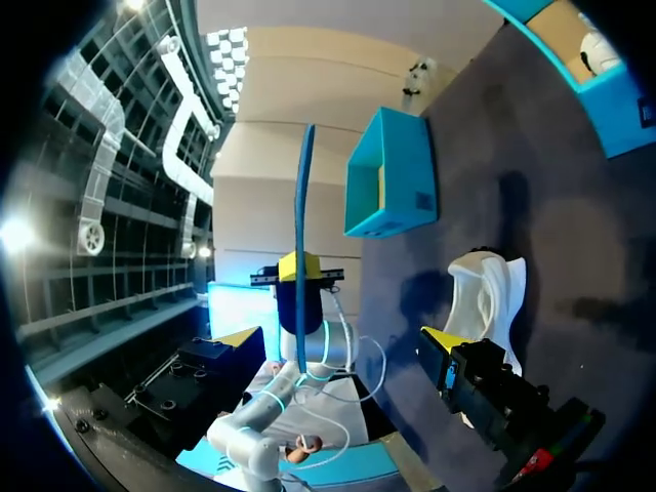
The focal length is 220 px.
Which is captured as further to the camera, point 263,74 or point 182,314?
point 182,314

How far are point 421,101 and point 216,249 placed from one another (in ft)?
8.428

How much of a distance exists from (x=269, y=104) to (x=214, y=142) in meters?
5.100

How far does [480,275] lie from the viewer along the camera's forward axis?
0.757 ft

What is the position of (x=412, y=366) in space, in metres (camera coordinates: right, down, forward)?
(0.191, 0.312, 0.510)

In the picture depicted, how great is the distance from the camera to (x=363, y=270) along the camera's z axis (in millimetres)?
1001

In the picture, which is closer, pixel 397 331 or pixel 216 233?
pixel 397 331

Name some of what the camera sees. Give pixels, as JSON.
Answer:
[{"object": "insole", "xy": [301, 195]}]

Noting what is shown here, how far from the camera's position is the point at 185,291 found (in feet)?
18.622

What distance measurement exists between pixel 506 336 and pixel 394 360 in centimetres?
46.5

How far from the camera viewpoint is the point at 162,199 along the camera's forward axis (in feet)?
13.350

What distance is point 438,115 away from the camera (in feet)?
1.441

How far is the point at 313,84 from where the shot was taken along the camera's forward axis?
171.5 centimetres

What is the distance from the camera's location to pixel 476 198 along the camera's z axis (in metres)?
0.347

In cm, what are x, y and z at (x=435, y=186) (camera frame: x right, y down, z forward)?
(22.6, -16.2, 47.7)

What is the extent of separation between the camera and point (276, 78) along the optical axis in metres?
1.601

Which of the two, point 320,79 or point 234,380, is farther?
point 320,79

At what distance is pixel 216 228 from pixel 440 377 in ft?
6.762
